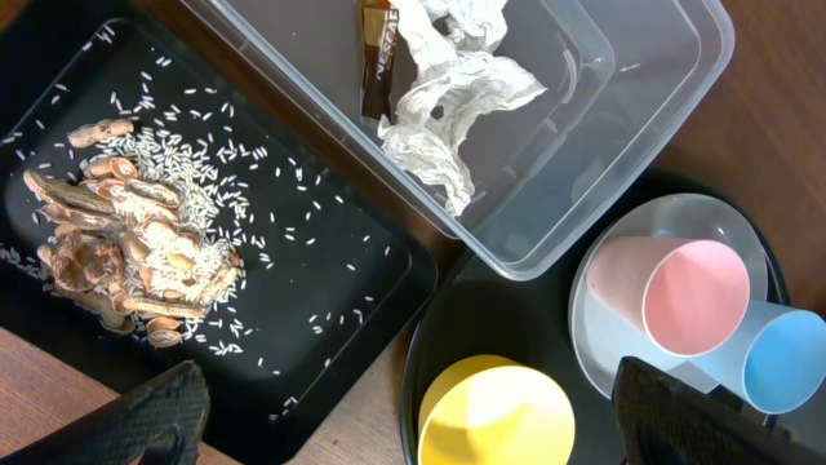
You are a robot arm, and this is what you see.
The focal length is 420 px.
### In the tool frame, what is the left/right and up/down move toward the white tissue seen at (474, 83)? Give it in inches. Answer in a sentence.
In the gripper frame, pointing the fingers straight at the white tissue seen at (474, 83) calls for a shift of 1.6 inches right and 1.5 inches up.

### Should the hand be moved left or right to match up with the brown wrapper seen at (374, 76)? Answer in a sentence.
The brown wrapper seen at (374, 76) is positioned to the gripper's left.

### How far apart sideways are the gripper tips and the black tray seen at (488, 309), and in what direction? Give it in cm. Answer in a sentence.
The lateral shift required before the jaws line up with the black tray seen at (488, 309) is 5.8 centimeters right.

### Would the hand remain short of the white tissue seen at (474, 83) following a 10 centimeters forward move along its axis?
Yep

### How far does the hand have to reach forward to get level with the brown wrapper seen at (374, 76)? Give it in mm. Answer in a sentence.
To be level with the brown wrapper seen at (374, 76), the gripper must still advance 196 millimeters.

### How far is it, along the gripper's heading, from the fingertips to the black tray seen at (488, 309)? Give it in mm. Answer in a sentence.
The remaining forward travel before the fingers are even with the black tray seen at (488, 309) is 203 millimeters.

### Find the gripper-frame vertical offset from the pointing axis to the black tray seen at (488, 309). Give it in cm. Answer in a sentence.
The TCP, moving up or down in the gripper's frame to center on the black tray seen at (488, 309), needs to go 12.8 centimeters down.

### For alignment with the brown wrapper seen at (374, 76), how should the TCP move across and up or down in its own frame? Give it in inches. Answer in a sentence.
The in-plane displacement from the gripper axis to the brown wrapper seen at (374, 76) amounts to 0.9 inches left and 1.8 inches up.

